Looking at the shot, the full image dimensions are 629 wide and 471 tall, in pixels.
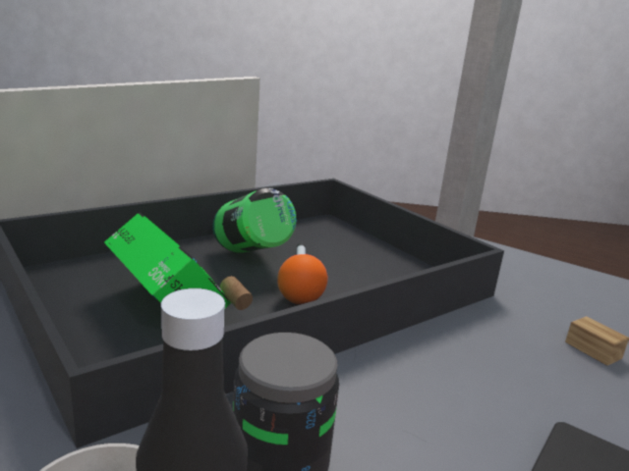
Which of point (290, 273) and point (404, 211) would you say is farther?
point (404, 211)

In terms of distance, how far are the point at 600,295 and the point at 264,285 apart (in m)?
0.53

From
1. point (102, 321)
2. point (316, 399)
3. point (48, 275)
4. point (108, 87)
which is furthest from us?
point (108, 87)

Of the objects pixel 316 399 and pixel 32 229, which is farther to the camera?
pixel 32 229

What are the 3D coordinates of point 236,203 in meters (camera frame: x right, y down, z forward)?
(-0.114, -0.047, 0.799)

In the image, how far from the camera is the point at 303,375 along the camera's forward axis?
0.42m

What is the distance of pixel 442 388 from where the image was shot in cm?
60.1

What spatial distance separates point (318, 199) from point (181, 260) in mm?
496

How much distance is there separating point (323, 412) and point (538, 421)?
26.8cm

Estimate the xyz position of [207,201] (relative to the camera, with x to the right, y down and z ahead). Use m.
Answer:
(-0.180, -0.057, 0.921)

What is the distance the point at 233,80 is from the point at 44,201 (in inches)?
19.04

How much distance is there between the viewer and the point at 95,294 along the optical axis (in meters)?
0.72

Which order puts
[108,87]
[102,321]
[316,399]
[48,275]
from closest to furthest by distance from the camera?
1. [316,399]
2. [102,321]
3. [48,275]
4. [108,87]

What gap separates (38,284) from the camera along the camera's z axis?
0.73 metres

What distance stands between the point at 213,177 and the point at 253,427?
0.86 metres

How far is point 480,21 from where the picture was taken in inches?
65.94

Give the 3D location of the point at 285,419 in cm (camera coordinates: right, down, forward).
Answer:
(-2.2, 13.9, 41.1)

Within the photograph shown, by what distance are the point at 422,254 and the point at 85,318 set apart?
528 mm

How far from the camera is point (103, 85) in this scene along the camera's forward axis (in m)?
0.93

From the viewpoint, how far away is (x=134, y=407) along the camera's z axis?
19.57 inches

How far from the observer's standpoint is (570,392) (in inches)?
24.11

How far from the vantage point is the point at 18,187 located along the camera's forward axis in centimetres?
84.5

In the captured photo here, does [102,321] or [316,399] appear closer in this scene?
[316,399]
